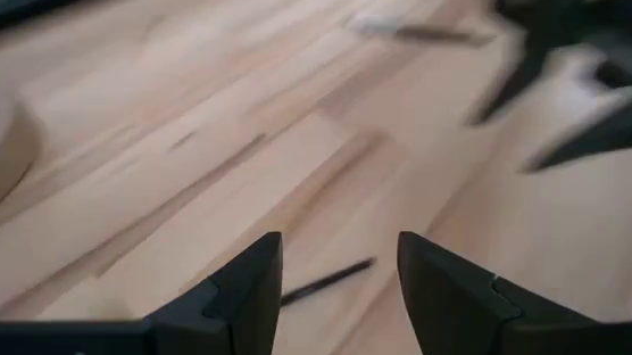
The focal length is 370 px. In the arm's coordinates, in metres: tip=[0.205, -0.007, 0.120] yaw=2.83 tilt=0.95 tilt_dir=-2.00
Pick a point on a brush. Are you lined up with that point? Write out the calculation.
Brush: pixel (326, 279)
Spot straight below the gripper: (289, 342)
Gap right in the image ≈ 0.023 m
Gap up in the image ≈ 0.039 m
Image right, in the arm's axes = (cos(yaw), sin(yaw)) = (cos(2.83), sin(2.83)) = (-0.952, 0.307)
Image up, in the arm's axes = (-sin(yaw), cos(yaw)) = (-0.307, -0.952)
Move = gap right × image right + gap up × image up = 0.023 × (-0.952, 0.307) + 0.039 × (-0.307, -0.952) = (-0.034, -0.030) m
Goal = tip + move = (0.205, -0.007) + (-0.034, -0.030) = (0.171, -0.037) m
Length of the move = √((-0.034)² + (-0.030)²) = 0.045 m
Lined up (within 0.02 m)? 0.045 ≥ 0.02, so no
